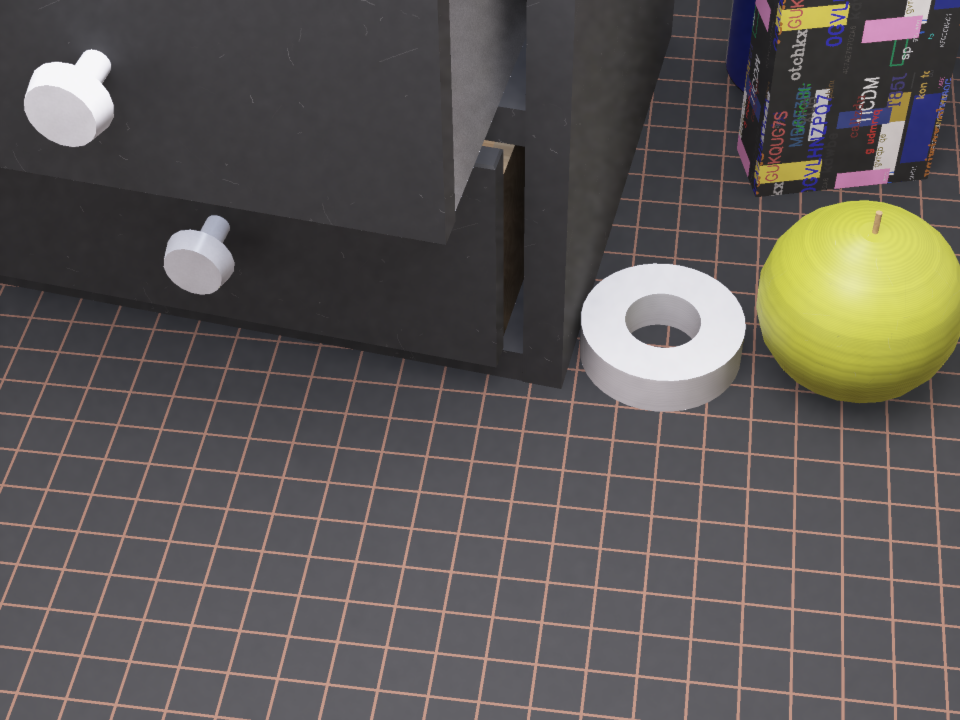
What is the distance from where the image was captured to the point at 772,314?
68.3 cm

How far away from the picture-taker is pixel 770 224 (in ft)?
2.580

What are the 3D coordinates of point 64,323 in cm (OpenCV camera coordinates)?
(-18.2, -1.6, 74.8)

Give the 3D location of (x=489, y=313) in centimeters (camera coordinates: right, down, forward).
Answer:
(0.4, -1.8, 67.9)

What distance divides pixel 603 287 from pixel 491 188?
4.60 inches

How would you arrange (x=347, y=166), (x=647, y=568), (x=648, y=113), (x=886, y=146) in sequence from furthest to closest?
(x=648, y=113) > (x=886, y=146) > (x=647, y=568) > (x=347, y=166)

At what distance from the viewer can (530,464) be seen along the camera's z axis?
2.265 feet

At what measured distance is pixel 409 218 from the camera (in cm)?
56.1

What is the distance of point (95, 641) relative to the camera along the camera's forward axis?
635 mm

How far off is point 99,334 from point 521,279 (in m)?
0.185

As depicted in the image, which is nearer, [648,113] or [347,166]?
[347,166]

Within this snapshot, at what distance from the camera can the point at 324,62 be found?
20.57 inches

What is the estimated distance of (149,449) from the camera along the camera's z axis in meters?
0.698

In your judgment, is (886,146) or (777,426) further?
(886,146)

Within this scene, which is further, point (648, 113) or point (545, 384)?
point (648, 113)

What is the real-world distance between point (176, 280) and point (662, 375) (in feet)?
0.652

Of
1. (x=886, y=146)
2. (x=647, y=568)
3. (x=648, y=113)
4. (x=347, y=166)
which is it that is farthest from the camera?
(x=648, y=113)

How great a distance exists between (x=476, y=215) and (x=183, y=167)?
12.2cm

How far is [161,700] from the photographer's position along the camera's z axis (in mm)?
617

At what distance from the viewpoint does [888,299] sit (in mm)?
656

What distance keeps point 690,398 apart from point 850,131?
0.162 meters

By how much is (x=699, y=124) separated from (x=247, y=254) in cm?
25.8

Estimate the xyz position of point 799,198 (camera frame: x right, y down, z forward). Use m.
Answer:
(0.149, -0.075, 0.798)
